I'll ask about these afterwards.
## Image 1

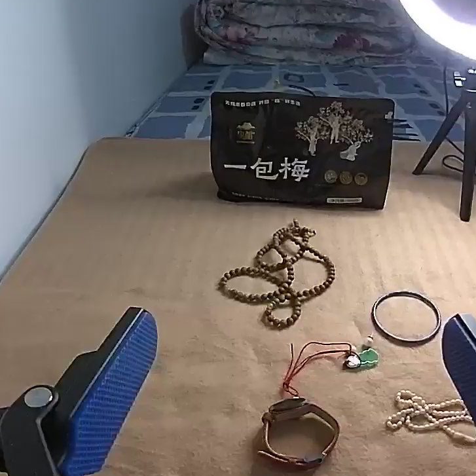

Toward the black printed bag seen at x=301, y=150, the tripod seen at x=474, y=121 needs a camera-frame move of 23.5 cm to the left, 4.5 cm down and 1.2 cm forward.
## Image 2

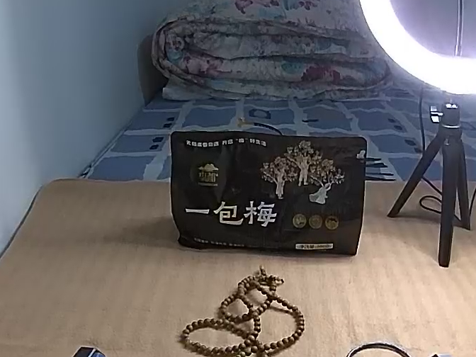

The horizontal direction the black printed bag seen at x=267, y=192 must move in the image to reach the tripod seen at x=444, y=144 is right.
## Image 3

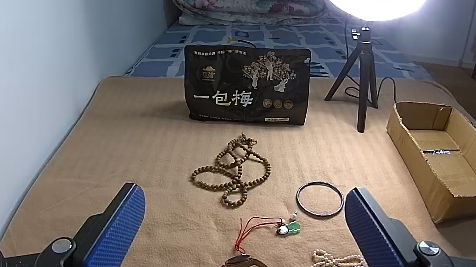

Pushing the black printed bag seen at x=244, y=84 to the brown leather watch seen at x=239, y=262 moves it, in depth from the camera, closer
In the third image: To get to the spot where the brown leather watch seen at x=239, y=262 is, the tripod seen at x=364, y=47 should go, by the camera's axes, 24.3 cm to the left, 29.6 cm down and 22.5 cm back.
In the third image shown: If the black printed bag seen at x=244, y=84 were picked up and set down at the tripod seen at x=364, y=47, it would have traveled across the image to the right.
